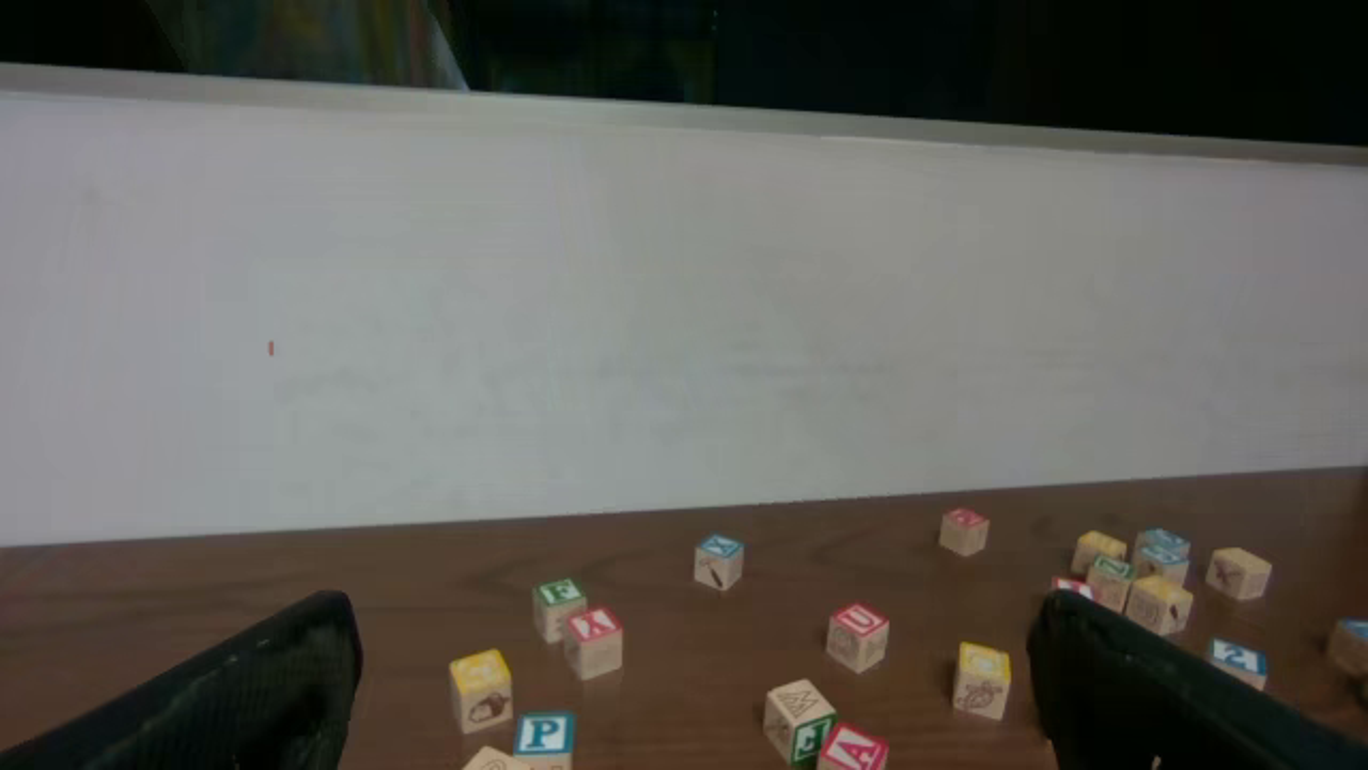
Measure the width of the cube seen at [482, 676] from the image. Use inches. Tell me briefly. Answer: The cube seen at [482, 676] is approximately 1.3in in width.
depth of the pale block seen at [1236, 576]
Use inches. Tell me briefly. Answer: The pale block seen at [1236, 576] appears at a camera distance of 22.6in.
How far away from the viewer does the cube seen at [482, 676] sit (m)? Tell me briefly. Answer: The camera sees the cube seen at [482, 676] at a depth of 0.411m.
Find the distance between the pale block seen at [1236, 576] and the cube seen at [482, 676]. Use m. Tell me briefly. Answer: The pale block seen at [1236, 576] and the cube seen at [482, 676] are 0.604m apart.
